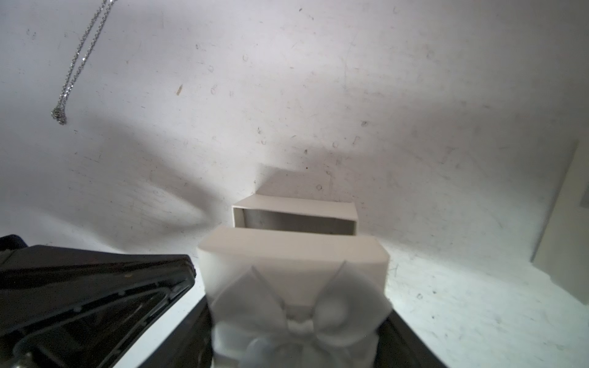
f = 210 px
How far does the camera sit from pixel (208, 296)? Give it in inches. A rough figure will do. Reply in plain English.

Pixel (208, 296) sits about 3 in away.

Where along the depth axis is pixel (260, 236), counting from the camera? Give it in inches. A rough figure will do. Reply in plain English.

Maybe 4 in.

Depth estimate for pixel (251, 13), please. Give it in inches. A rough figure will do. Reply in plain English.

Pixel (251, 13) sits about 5 in away.

Along the viewing direction, how far away is pixel (109, 228)? Give it in inches. A rough figure will do. Reply in plain English.

Maybe 7 in.

Is the camera closer to pixel (465, 248) than to pixel (150, 51)? Reply YES or NO.

YES

is pixel (262, 190) further away than 9 in from cam
Reply YES or NO.

NO

